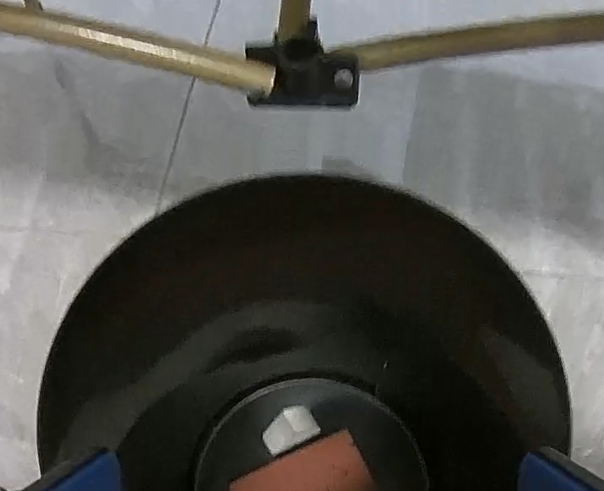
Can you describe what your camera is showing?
I'm looking down at a round, glossy black container with a small white piece and a reddish-orange block in it, on a grey floor-like surface with tan rods joined by a black connector above it.
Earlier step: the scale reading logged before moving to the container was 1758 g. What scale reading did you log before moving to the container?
The logged scale reading was 1758 g.
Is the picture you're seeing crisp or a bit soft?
It's a bit soft, with fine details blurred.
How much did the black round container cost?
I can't tell its price from the photo.
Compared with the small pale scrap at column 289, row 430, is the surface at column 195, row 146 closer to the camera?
No.
